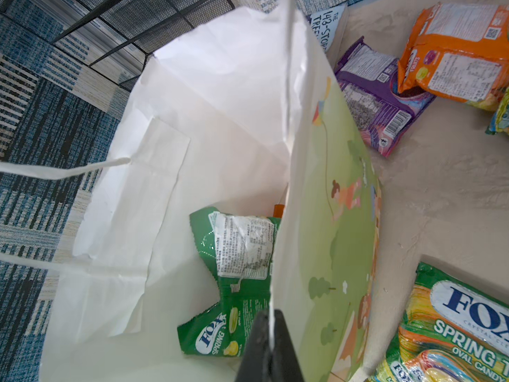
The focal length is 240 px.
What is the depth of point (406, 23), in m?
0.367
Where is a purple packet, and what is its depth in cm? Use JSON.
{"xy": [384, 112], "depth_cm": 31.5}
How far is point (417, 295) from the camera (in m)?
0.246
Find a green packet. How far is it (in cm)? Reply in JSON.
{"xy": [233, 240], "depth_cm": 22.1}
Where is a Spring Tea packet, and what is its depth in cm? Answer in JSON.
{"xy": [471, 354], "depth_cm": 20.8}
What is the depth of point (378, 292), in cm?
28.5
